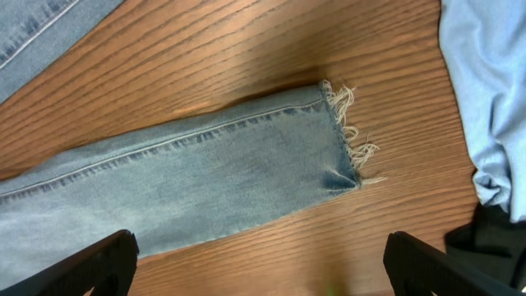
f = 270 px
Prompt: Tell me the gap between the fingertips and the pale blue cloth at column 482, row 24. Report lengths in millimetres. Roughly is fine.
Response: 233mm

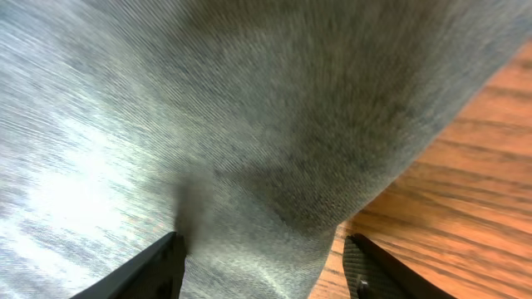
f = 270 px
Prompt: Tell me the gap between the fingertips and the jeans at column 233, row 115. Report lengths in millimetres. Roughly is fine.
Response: 47mm

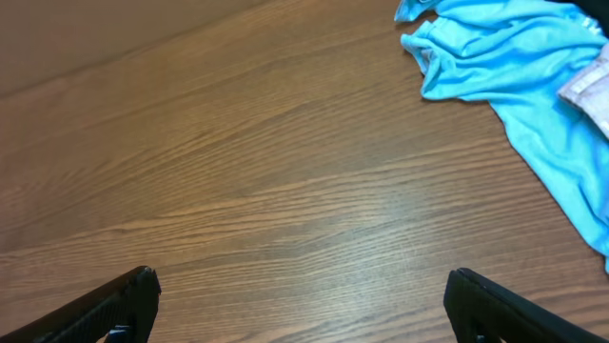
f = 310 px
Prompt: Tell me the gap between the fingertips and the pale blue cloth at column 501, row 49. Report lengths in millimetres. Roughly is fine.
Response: 402mm

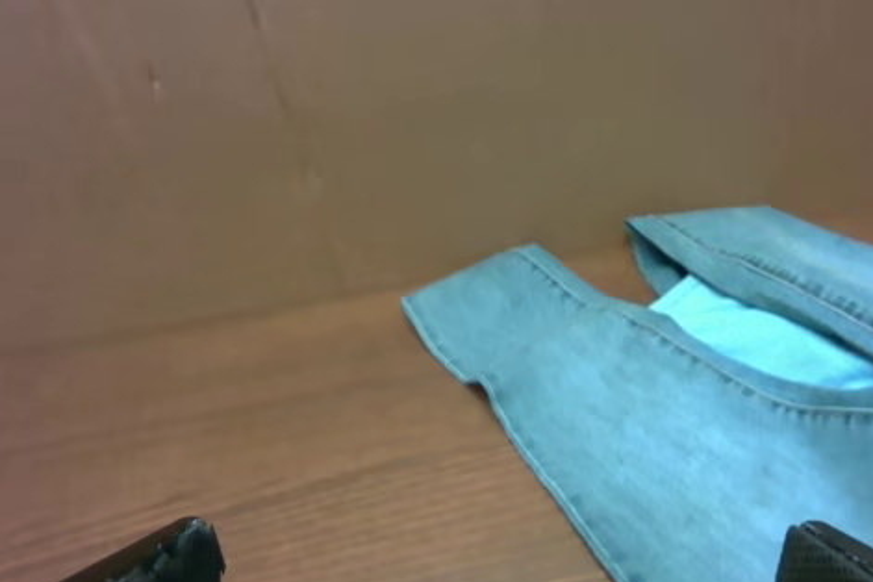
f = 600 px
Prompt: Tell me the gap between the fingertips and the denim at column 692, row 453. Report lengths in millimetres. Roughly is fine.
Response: 318mm

